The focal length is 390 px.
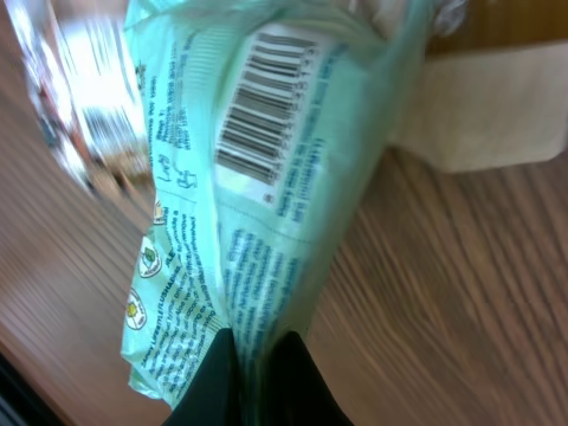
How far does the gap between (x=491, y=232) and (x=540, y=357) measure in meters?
0.073

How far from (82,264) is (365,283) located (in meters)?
0.178

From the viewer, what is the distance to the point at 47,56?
157 mm

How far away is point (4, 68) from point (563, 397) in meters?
0.345

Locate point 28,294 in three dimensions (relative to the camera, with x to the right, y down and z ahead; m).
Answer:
(-0.181, 0.058, 0.264)

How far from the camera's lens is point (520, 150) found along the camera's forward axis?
0.523 feet

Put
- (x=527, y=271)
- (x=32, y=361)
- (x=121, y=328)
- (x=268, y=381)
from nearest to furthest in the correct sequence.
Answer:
(x=268, y=381), (x=527, y=271), (x=121, y=328), (x=32, y=361)

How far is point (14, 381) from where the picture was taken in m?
0.301

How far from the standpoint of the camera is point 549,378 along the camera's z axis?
197 millimetres

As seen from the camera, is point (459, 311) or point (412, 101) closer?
point (412, 101)

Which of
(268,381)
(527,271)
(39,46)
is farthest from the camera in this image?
(527,271)

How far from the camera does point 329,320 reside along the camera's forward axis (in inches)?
8.48

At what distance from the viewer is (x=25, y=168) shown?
22.7cm

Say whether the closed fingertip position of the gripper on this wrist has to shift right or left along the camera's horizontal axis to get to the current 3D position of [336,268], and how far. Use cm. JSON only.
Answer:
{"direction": "right", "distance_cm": 3.1}

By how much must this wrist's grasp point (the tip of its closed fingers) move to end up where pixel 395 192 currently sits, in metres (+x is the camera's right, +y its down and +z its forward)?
(0.056, -0.044, 0.087)

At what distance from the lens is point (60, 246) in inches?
9.51

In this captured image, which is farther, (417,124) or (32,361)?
(32,361)

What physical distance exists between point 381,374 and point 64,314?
0.215 m

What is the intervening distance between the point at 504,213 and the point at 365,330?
3.64 inches

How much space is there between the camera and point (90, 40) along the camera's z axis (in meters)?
0.154

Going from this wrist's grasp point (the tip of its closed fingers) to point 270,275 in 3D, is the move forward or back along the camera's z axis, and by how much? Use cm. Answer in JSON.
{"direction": "back", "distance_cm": 1.7}

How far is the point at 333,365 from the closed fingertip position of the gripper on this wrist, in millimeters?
145

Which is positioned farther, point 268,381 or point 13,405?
point 13,405

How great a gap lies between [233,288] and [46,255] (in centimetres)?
22.4

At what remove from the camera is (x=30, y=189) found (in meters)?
0.232

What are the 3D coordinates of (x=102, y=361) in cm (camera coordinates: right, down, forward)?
(-13.1, 10.7, 27.1)

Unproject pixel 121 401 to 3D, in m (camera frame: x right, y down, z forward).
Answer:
(-0.122, 0.141, 0.282)
